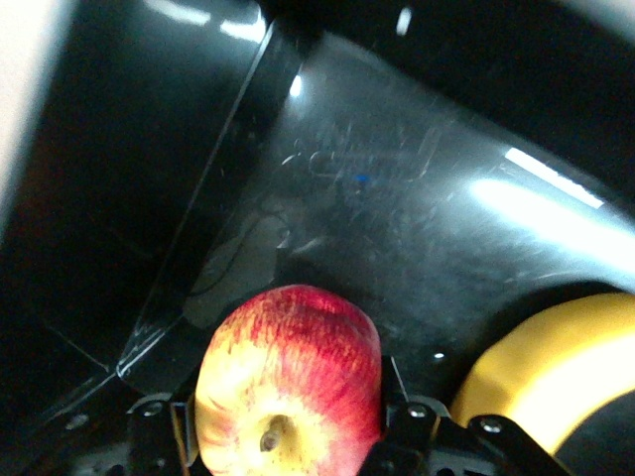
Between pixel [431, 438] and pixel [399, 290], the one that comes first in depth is pixel [431, 438].
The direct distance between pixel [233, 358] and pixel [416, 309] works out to 102 mm.
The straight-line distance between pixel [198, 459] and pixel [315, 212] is 124 mm.
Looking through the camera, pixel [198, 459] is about 170 mm away.
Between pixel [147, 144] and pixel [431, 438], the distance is 134 mm.
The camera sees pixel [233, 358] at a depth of 123 mm.
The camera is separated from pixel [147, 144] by 141 mm.
